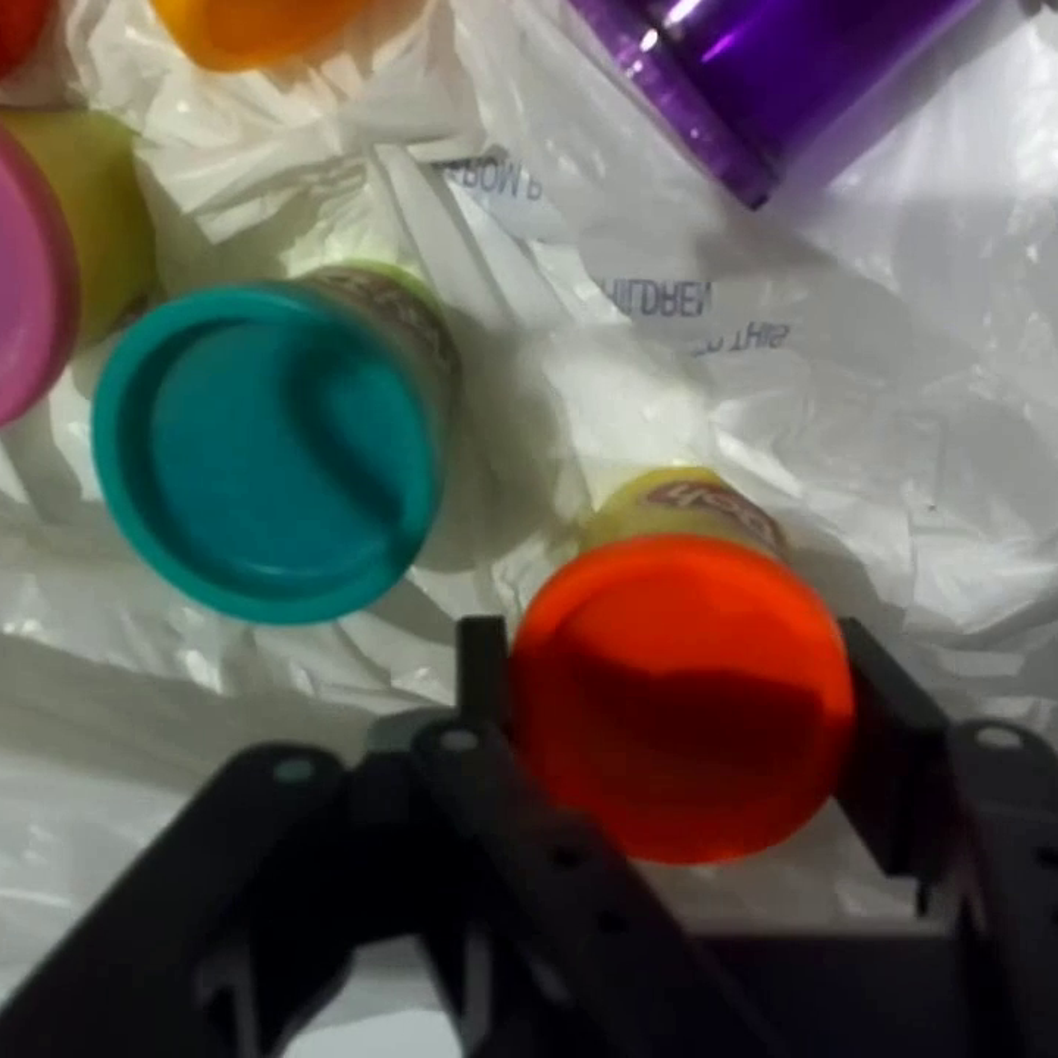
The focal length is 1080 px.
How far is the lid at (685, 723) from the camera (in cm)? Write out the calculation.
True span ≈ 4.5 cm
Edge pixels: (667, 535), (700, 864)
Apparent span = √((700 - 667)² + (864 - 535)²) = 331 px
Depth = focal length × true span / apparent span = 1080 × 4.5 / 331 = 14.7 cm
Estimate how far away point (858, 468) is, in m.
0.181
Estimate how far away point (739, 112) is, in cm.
13.3
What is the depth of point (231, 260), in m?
0.182
